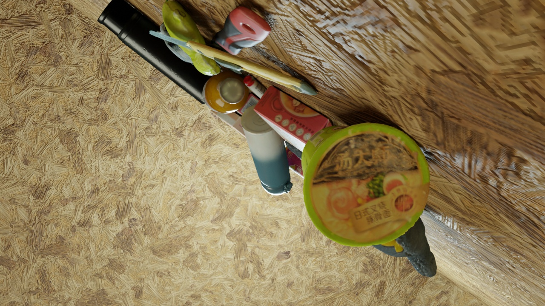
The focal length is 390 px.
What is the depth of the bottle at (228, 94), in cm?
64.6
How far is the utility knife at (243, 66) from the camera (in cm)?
41.3
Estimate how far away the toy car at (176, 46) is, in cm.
56.4
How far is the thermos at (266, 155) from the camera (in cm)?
70.9
